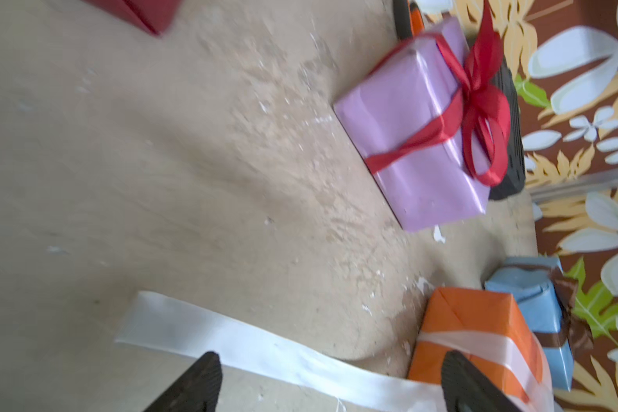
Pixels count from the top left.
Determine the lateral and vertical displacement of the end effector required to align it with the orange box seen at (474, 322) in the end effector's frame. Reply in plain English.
Move the gripper 0.119m to the right and 0.088m down.

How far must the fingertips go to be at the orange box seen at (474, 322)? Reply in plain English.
About 0.179m from the orange box.

